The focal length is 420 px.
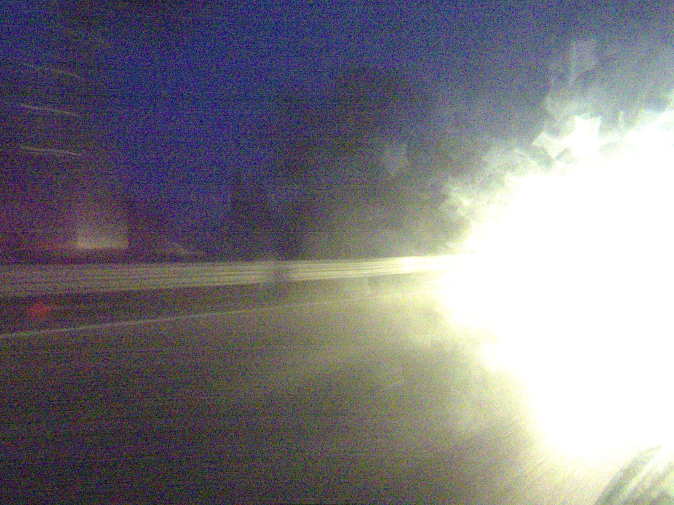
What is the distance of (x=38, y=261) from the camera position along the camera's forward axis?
1120 cm

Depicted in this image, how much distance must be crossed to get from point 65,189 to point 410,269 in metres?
14.4

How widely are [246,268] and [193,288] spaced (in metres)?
1.86

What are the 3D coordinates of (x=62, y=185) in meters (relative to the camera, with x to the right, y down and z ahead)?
(-8.05, -1.89, 11.78)

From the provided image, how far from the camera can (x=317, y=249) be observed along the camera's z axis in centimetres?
3343

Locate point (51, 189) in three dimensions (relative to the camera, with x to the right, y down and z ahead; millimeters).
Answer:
(-8393, -1783, 11779)

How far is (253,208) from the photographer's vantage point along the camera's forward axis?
37414 millimetres

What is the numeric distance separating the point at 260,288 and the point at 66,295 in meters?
5.87

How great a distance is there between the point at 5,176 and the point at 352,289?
18824mm

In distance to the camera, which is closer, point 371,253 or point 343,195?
point 371,253

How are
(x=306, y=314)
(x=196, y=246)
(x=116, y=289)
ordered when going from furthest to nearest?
(x=196, y=246) > (x=116, y=289) > (x=306, y=314)

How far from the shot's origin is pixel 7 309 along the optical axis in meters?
9.50

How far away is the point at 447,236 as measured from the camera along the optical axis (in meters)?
27.0

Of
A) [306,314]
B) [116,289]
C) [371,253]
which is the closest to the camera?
[306,314]

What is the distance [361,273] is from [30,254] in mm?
11887

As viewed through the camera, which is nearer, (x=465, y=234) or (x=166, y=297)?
(x=166, y=297)

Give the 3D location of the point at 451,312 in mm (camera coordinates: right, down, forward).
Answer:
(2684, 1372, 10051)

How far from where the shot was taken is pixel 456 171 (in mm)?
29344

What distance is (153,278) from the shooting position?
11.8m

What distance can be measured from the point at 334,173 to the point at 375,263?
21442mm

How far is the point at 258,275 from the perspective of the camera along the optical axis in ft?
47.0

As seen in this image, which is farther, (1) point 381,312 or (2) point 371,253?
(2) point 371,253

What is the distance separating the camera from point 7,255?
948 centimetres
